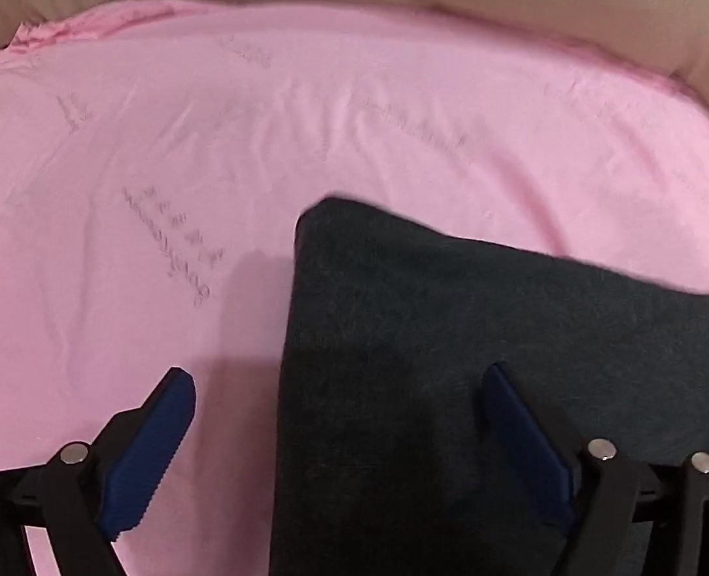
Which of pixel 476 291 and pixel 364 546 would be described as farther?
pixel 476 291

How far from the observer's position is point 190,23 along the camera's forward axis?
0.415 m

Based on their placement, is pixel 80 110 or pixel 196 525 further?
pixel 80 110

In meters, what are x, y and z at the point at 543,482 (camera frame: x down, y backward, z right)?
(0.045, -0.077, 0.043)

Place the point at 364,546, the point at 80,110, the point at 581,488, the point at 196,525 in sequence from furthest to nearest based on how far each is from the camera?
the point at 80,110 > the point at 196,525 > the point at 364,546 > the point at 581,488

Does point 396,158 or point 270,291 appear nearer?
point 270,291

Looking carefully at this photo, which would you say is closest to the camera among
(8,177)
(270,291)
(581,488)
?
(581,488)

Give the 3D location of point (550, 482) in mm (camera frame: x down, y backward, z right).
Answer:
(44, -75, 43)

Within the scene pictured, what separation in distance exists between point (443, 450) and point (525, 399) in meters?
0.044

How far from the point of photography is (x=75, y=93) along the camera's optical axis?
1.071 feet

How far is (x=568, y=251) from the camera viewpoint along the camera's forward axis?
0.240 metres

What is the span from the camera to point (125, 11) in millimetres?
410

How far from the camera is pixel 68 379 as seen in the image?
0.531ft

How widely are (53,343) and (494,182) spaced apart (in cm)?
30.2

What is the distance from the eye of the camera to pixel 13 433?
0.139 metres

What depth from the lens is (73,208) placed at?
0.228 metres

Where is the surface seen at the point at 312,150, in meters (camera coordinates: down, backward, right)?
(-0.099, -0.279, -0.030)

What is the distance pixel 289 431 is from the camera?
136mm

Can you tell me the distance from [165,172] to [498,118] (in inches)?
11.33

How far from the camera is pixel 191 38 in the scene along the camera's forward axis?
0.399 m

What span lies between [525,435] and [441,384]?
55mm

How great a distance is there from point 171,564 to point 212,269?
0.152 m

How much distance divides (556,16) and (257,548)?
58.9cm
